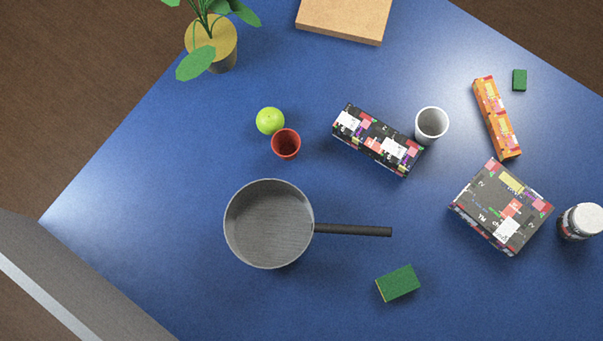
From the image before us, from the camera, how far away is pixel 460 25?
152.4 centimetres

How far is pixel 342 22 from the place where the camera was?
150.8cm

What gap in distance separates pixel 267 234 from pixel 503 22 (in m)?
1.418

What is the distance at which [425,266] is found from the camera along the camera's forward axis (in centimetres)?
138.5

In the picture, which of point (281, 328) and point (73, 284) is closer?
point (73, 284)

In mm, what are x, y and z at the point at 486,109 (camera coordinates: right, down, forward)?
(438, -146, 1429)

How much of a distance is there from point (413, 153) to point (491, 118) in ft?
0.701

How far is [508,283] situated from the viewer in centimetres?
136.6

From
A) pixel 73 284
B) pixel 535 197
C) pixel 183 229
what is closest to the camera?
pixel 73 284

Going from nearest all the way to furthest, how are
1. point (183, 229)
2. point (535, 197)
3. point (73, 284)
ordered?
1. point (73, 284)
2. point (535, 197)
3. point (183, 229)

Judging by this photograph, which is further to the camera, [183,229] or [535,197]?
[183,229]

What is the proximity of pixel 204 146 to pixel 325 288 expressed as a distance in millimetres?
453

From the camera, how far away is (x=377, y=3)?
151.5 centimetres

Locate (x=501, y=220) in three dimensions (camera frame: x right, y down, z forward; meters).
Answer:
(0.443, 0.111, 1.332)

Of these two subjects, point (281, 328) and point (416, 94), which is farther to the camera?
point (416, 94)

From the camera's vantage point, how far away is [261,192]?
1439 mm

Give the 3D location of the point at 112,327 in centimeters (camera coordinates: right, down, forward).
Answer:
(-33.9, 28.2, 107.9)

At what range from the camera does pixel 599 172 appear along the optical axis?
1.415 meters

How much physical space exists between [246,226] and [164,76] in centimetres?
44.5

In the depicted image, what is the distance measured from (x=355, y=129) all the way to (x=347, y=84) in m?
0.159

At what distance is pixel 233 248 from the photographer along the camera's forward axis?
1.335 m

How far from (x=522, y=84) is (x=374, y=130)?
1.282ft

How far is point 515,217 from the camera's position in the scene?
52.45 inches
